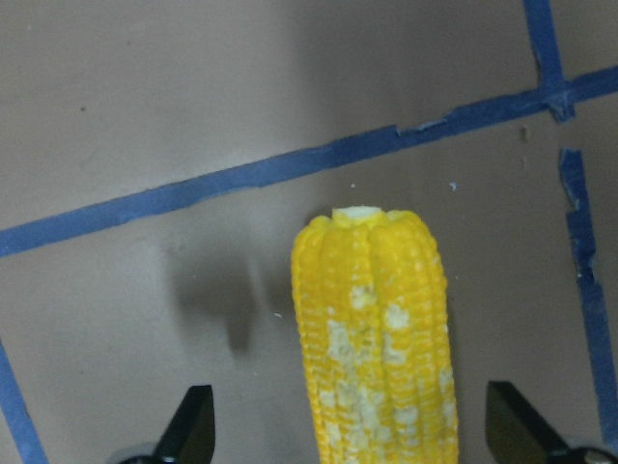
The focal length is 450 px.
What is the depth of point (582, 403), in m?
0.193
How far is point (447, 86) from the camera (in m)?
0.169
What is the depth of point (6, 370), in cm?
17.9
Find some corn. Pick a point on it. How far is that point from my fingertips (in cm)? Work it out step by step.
Where the fingertips would meet: at (346, 394), depth ≈ 16.0 cm
Corn: at (370, 282), depth ≈ 13.0 cm
Ahead = object depth - fingertip depth = 13.0 - 16.0 = -3.0 cm
Right of the fingertips ≈ 0.5 cm
Down from the fingertips ≈ -4.4 cm
Total distance = √(ahead² + right² + down²) = √((-3.0)² + 0.5² + (-4.4)²) = 5.3 cm
